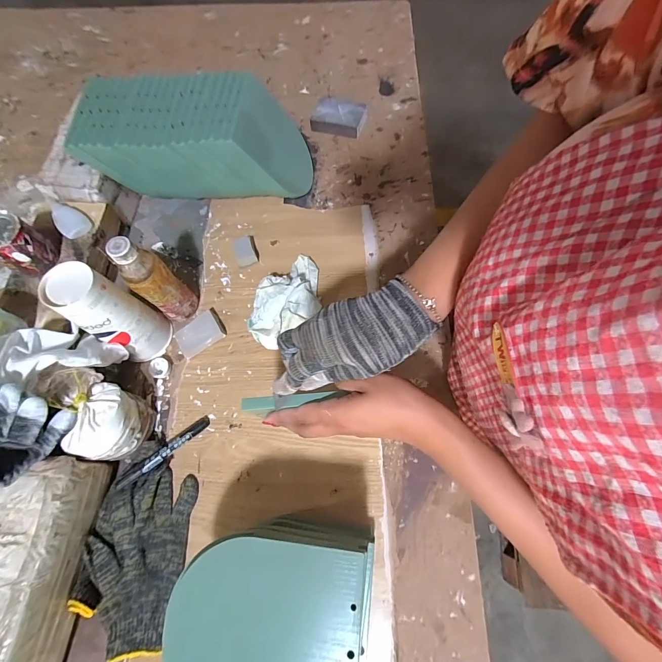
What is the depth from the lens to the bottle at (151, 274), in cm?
47.0
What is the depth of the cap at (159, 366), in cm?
50.6
